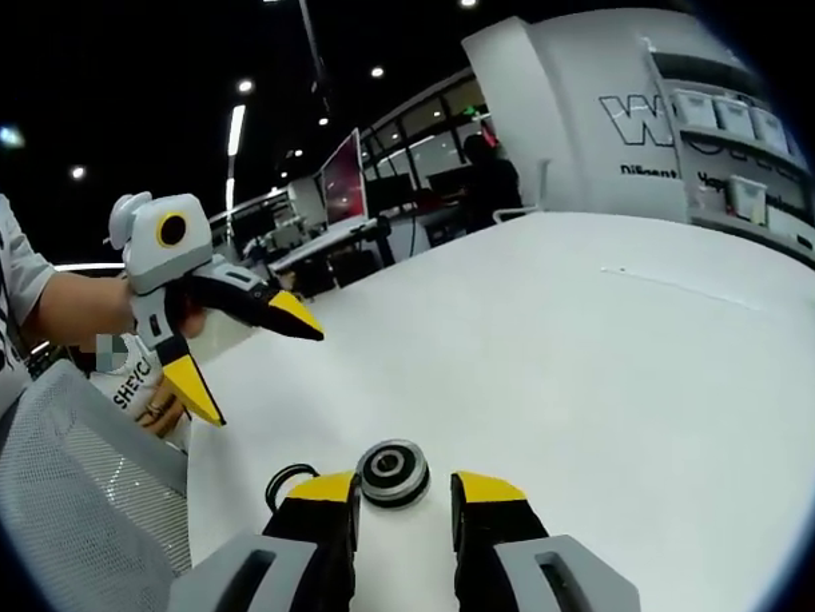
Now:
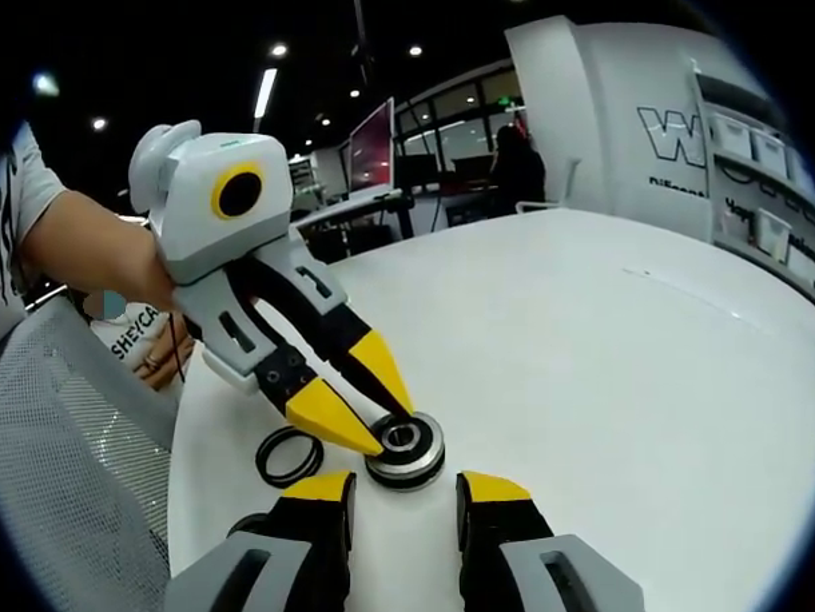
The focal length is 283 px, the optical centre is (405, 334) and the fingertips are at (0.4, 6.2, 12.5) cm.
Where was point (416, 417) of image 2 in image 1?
[400, 444]
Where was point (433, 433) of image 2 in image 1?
[416, 457]
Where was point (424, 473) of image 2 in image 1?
[411, 492]
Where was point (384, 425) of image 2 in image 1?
[372, 455]
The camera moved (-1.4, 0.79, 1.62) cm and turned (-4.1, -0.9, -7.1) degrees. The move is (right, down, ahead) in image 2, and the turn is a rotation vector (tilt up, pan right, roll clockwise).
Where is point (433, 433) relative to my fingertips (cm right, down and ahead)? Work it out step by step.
Same point in image 1: (416, 457)
Lens distortion: too large to triangulate
Depth by eye ≈ 13.4 cm
Right of the camera ≈ 1.4 cm
Down from the camera ≈ 4.9 cm
Offset = (right, down, depth) - fingertips = (1.4, 4.9, 13.4) - (0.4, 6.2, 12.5) = (1.0, -1.3, 0.9) cm
Between the fingers? maybe
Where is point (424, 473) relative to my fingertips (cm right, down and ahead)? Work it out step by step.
Same point in image 1: (411, 492)
Lens distortion: too large to triangulate
Depth by eye ≈ 12.3 cm
Right of the camera ≈ 0.9 cm
Down from the camera ≈ 6.6 cm
Offset = (right, down, depth) - fingertips = (0.9, 6.6, 12.3) - (0.4, 6.2, 12.5) = (0.5, 0.4, -0.2) cm
Between the fingers? yes
